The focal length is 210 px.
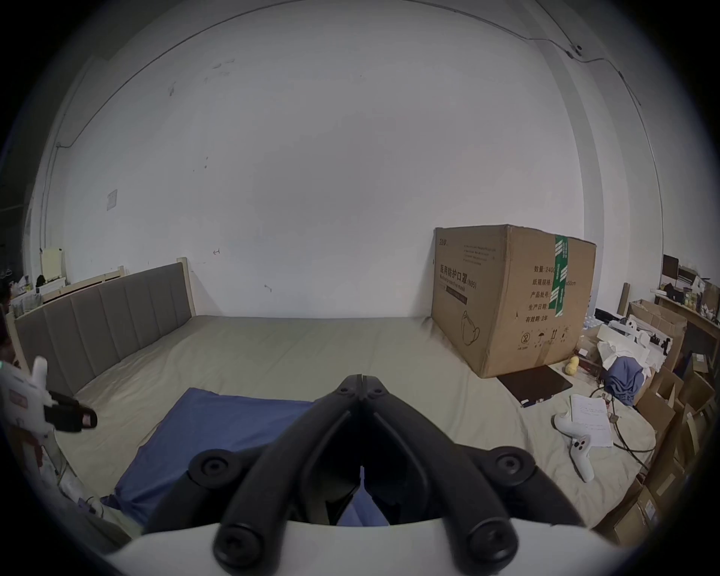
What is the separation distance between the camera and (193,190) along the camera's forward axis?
0.98m

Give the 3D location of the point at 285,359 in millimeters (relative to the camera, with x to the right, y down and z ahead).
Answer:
(-274, 264, 733)

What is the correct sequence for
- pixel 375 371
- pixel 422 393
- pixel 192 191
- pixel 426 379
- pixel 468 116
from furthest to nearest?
pixel 192 191 → pixel 468 116 → pixel 375 371 → pixel 426 379 → pixel 422 393

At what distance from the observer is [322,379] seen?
0.63 m

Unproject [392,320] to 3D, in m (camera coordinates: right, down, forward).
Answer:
(0.173, 0.171, 1.124)

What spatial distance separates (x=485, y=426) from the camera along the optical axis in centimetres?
40.2

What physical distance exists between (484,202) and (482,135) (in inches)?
16.88

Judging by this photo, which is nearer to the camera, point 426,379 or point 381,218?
point 426,379

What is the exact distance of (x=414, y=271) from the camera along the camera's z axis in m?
1.14

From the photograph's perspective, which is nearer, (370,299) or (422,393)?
(422,393)

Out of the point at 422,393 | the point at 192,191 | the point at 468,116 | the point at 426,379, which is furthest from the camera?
the point at 192,191

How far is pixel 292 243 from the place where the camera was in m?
1.09

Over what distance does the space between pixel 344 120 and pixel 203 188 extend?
3.034ft

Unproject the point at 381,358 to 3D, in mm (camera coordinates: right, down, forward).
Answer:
(79, 258, 756)

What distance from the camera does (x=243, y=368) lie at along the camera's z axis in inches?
25.57

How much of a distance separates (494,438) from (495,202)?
3.927 feet

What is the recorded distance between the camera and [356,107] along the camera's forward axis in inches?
35.63

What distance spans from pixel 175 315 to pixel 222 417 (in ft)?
3.02

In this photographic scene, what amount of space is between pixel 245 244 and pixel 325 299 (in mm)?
554

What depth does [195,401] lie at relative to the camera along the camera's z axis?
0.45 meters

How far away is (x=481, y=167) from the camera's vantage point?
3.207 feet

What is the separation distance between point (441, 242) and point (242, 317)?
121.3cm

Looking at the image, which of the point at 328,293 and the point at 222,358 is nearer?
the point at 222,358
